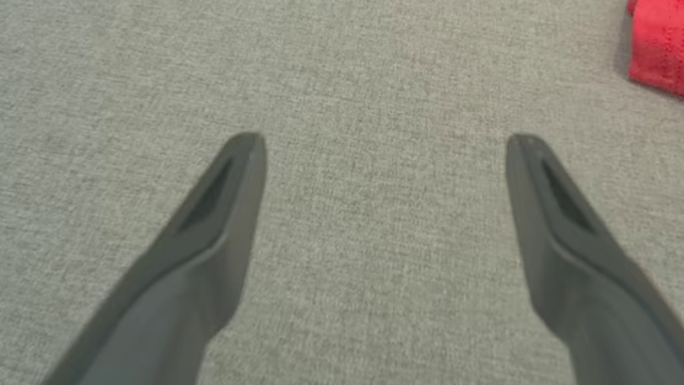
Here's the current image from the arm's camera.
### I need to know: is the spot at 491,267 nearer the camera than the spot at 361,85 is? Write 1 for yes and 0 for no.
1

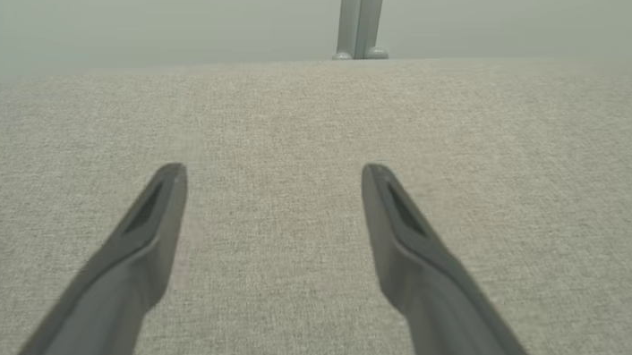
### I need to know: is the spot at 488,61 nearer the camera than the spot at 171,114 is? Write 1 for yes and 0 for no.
0

